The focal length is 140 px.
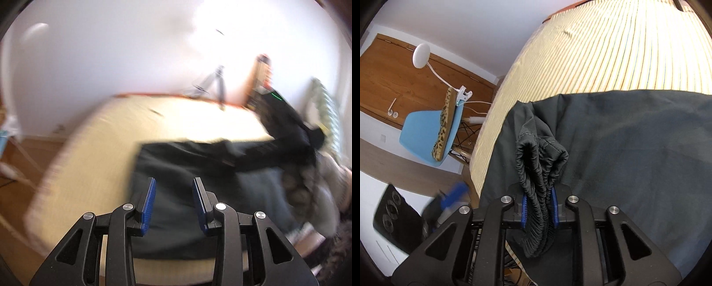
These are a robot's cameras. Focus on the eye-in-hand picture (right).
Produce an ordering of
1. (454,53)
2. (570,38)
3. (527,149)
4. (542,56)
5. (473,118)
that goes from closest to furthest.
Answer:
(527,149)
(570,38)
(542,56)
(473,118)
(454,53)

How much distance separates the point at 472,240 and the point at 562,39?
1.036 feet

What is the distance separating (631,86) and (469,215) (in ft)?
0.554

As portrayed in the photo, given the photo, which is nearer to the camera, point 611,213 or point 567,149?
point 611,213

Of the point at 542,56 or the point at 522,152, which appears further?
the point at 542,56

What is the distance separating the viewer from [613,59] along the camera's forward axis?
124 millimetres

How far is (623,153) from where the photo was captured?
9.6cm

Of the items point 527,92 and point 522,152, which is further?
point 527,92

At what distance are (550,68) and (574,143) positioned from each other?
0.487 feet

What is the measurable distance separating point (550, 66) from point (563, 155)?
0.181 m

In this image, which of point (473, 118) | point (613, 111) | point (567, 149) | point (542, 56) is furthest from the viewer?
point (473, 118)

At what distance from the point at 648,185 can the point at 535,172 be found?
0.088 m

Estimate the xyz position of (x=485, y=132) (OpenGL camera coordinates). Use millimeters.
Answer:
(-140, 19, -355)

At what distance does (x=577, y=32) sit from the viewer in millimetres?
188

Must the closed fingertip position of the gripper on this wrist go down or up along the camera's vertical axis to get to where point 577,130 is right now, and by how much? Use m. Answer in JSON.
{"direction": "up", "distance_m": 0.047}

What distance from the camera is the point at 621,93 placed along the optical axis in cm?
10.8

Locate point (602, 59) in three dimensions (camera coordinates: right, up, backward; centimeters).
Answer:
(8.5, 10.4, -13.6)

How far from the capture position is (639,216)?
0.069 m

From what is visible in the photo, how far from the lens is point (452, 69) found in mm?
1326

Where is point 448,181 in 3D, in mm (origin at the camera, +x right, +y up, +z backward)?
(-978, -463, -1228)

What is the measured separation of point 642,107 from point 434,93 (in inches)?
66.28

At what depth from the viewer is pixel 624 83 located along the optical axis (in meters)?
0.110

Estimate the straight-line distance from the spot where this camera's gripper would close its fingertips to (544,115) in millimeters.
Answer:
77

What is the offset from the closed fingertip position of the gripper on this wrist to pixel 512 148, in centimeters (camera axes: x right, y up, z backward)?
(-3.6, 2.3, -7.1)

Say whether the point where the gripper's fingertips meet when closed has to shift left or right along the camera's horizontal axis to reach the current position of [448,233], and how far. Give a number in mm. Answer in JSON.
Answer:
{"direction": "left", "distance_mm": 48}

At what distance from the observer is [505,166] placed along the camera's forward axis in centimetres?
20.2

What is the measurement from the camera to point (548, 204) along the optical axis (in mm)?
97
